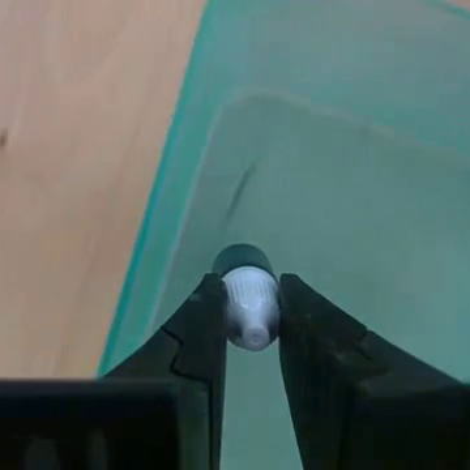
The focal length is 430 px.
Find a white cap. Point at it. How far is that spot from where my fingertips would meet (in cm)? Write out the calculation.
Where the fingertips would meet: at (245, 308), depth ≈ 10.9 cm
White cap: at (251, 285), depth ≈ 10.1 cm
Forward = object depth - fingertip depth = 10.1 - 10.9 = -0.8 cm
Right of the fingertips ≈ 0.1 cm
Down from the fingertips ≈ -0.7 cm
Distance = √(forward² + right² + down²) = √((-0.8)² + 0.1² + (-0.7)²) = 1.1 cm
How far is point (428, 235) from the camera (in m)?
0.159
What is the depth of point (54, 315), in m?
0.153
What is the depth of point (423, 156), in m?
0.158
